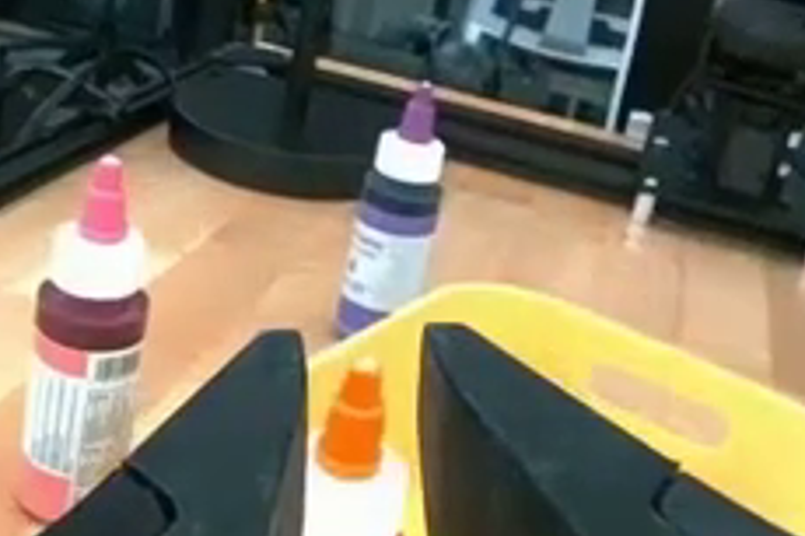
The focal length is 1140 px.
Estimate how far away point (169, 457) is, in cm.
7.5
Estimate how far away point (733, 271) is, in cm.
66.5
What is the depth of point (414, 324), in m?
0.371
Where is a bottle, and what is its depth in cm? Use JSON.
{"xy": [82, 397], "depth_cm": 34.8}
